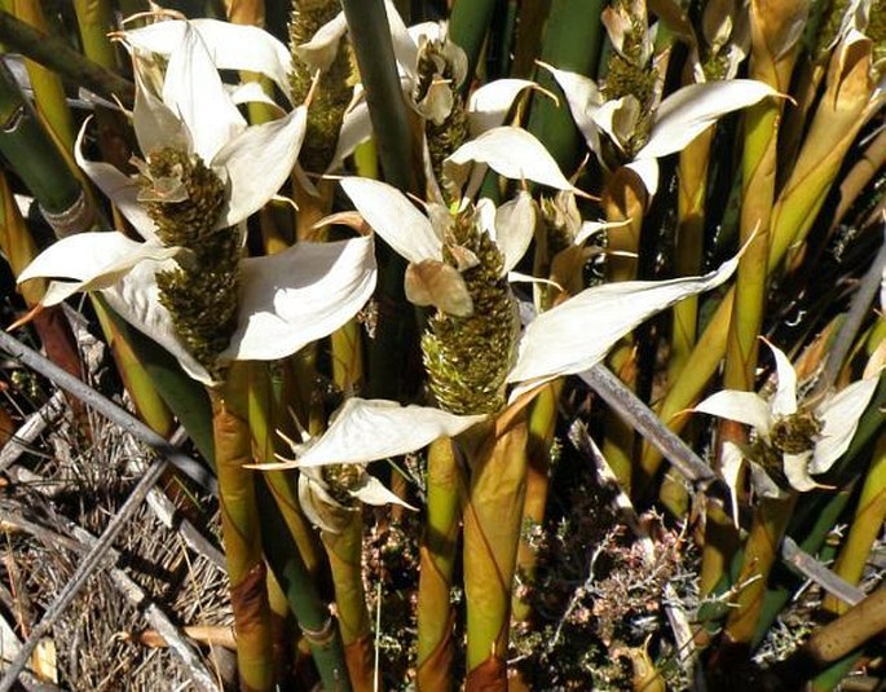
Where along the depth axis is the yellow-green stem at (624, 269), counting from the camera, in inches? 25.9
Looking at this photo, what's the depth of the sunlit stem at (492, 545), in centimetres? 52.8
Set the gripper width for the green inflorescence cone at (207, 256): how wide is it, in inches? 1.0
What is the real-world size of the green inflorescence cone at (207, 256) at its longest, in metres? 0.066
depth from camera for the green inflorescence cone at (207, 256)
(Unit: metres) 0.477
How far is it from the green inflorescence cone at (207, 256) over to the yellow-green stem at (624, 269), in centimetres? 22.7
